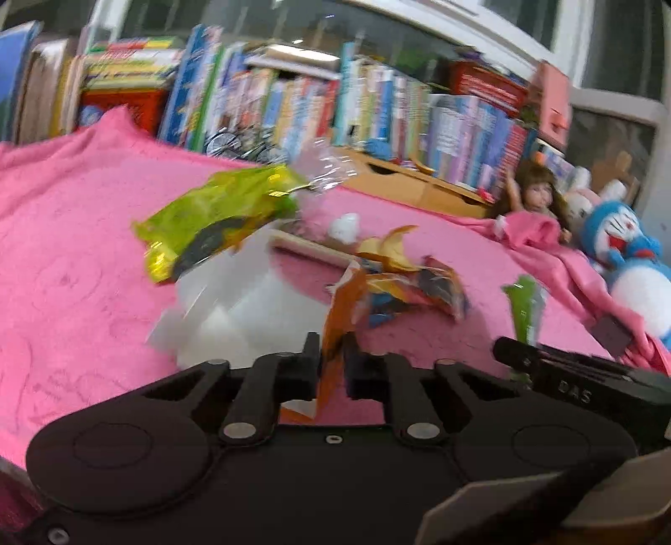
How far from the camera would you say point 269,34 is? (Unit: inches)
29
What's the range from the camera to point 182,36? (Unit: inches)
27
Range to point 146,91? (Unit: inches)
19
Estimate the true distance between point 295,29 and point 269,34. (Unit: inches)
3
Is the gap between the camera and point 352,154 smaller than 40 inches? Answer yes or no.
Yes.
Point 295,29 is further than point 315,118 by how much? (Unit: inches)
4
Can you tell how far point 495,38 is from the camera? (Unit: inches)
26
What's the straight distance from point 146,91 over to point 182,36? (Unit: inches)
17
